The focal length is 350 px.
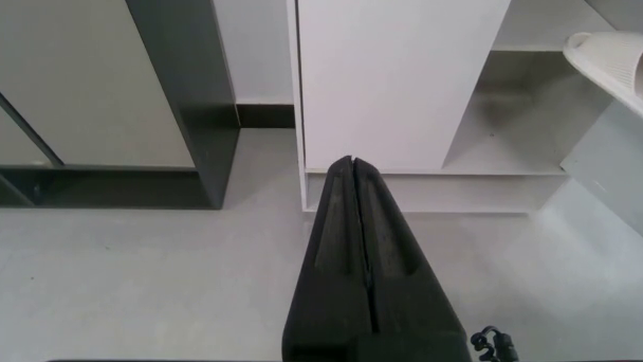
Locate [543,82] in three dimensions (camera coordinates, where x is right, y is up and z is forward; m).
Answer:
(0.418, 0.186, 0.645)

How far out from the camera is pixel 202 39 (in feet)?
1.92

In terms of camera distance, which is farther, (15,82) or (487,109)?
(487,109)

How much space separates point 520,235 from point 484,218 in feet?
0.23

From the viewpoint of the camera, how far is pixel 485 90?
70.7 cm

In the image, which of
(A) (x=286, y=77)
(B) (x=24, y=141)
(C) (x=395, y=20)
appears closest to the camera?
(C) (x=395, y=20)

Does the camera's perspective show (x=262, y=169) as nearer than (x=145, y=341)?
No

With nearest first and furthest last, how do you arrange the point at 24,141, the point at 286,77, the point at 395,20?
the point at 395,20
the point at 24,141
the point at 286,77

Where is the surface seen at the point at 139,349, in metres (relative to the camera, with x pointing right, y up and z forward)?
(-0.282, -0.262, 0.532)

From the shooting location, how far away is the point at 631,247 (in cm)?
64.8

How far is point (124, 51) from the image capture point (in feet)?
1.37

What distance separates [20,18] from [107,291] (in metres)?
0.42

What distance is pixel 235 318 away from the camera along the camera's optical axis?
563 mm

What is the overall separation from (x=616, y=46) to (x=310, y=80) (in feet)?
1.15

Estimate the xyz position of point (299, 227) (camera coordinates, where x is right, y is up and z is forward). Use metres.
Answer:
(-0.042, -0.089, 0.670)

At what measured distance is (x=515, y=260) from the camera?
0.63 meters

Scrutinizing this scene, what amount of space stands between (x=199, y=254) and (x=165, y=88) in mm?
311

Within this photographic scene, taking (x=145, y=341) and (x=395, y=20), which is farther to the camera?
(x=145, y=341)

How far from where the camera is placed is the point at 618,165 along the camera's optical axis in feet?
1.66

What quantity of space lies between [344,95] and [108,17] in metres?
0.29

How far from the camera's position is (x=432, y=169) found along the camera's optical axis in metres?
0.58

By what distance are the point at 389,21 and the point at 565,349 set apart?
56.3cm

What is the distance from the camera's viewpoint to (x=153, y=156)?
22.05 inches
